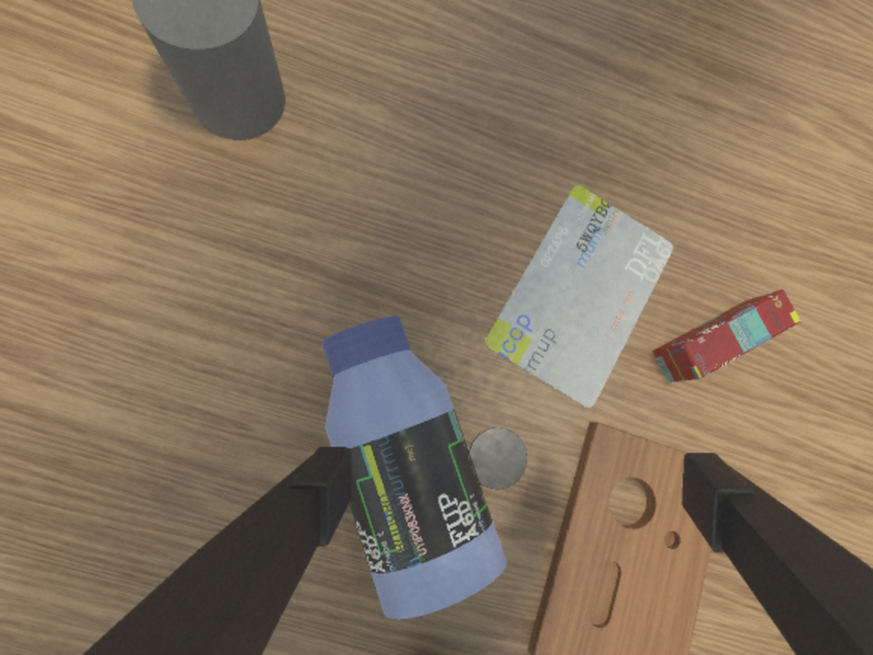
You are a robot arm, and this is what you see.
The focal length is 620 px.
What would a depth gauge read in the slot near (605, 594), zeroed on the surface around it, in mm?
3 mm.
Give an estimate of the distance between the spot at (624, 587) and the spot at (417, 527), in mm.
97 mm.
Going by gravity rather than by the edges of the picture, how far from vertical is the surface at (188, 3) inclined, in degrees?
90 deg.
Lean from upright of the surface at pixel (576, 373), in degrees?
90 deg.
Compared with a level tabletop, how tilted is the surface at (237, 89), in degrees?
90 deg.
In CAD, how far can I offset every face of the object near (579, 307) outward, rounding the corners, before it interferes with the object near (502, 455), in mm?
25 mm.
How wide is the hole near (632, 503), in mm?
20 mm.
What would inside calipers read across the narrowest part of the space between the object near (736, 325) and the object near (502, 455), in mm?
70 mm.
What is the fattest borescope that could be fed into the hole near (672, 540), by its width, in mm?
7 mm.
